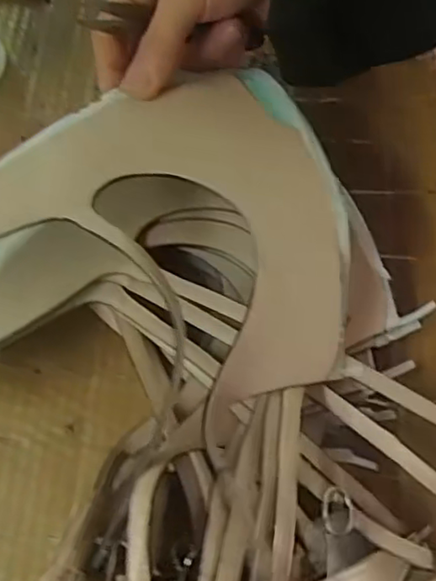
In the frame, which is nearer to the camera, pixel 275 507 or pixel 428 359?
pixel 275 507

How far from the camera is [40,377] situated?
358 millimetres

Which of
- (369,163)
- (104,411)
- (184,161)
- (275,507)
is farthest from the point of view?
(369,163)

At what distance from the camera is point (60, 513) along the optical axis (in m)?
0.327

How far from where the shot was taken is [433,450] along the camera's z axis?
0.323m

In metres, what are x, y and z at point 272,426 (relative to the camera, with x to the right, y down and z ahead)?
(0.024, 0.061, 0.289)

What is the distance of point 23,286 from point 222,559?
160mm

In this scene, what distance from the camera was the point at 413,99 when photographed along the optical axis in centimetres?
40.1

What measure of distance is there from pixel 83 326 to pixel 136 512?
5.29 inches

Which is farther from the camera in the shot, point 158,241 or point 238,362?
point 158,241

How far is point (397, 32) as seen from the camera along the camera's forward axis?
332 millimetres

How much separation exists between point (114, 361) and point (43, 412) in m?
0.045

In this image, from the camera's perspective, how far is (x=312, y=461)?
0.301 m

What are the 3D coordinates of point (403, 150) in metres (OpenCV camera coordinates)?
(0.115, -0.087, 0.389)

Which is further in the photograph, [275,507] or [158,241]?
[158,241]

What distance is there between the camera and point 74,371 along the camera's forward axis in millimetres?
358

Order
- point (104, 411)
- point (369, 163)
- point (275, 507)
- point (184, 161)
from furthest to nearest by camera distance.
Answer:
point (369, 163), point (104, 411), point (184, 161), point (275, 507)

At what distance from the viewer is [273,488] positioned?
10.66 inches

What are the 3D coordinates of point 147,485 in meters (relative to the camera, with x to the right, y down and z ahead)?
(-0.028, 0.078, 0.265)

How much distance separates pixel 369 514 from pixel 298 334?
87mm

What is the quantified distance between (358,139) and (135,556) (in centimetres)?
27.0

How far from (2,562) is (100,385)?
95 mm

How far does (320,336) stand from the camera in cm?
30.3
